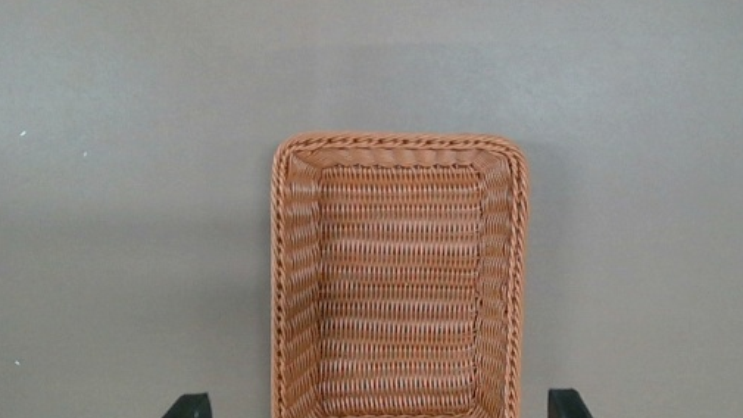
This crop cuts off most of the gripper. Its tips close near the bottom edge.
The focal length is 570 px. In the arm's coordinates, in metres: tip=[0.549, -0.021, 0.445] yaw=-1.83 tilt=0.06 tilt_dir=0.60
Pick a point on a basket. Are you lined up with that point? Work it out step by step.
Basket: at (400, 228)
Spot straight below the gripper: (422, 217)
Offset right in the picture ≈ -0.023 m
Offset up in the picture ≈ -0.011 m
Picture right, in the arm's axes = (cos(yaw), sin(yaw)) = (cos(-1.83), sin(-1.83)) = (-0.256, -0.967)
Picture up, in the arm's axes = (-sin(yaw), cos(yaw)) = (0.967, -0.256)
Move = offset right · picture right + offset up · picture up = -0.023 · (-0.256, -0.967) + (-0.011) · (0.967, -0.256) = (-0.005, 0.025) m
New position = tip + move = (0.549, -0.021) + (-0.005, 0.025) = (0.544, 0.004) m
Length of the move = √((-0.005)² + 0.025²) = 0.025 m
Lined up (within 0.02 m)? 0.025 ≥ 0.02, so no
